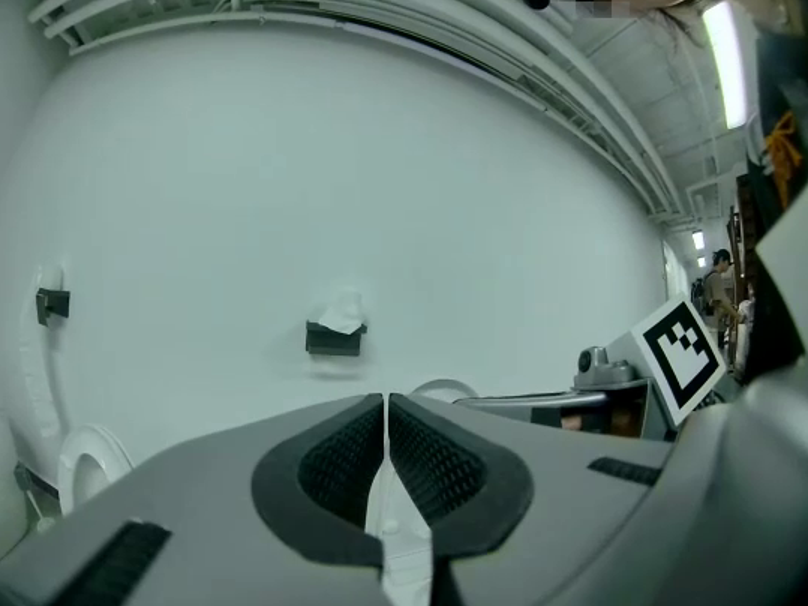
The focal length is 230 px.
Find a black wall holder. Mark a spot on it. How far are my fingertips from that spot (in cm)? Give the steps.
Where the fingertips would meet: at (397, 384), depth ≈ 11.0 cm
Black wall holder: at (324, 341), depth ≈ 67.3 cm
Ahead = object depth − fingertip depth = 67.3 − 11.0 = 56.3 cm
Right of the fingertips ≈ -18.4 cm
Down from the fingertips ≈ 13.4 cm
Total distance = √(ahead² + right² + down²) = √(56.3² + (-18.4)² + 13.4²) = 60.7 cm
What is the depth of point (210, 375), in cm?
56.6
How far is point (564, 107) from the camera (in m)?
1.114
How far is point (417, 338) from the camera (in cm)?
77.1
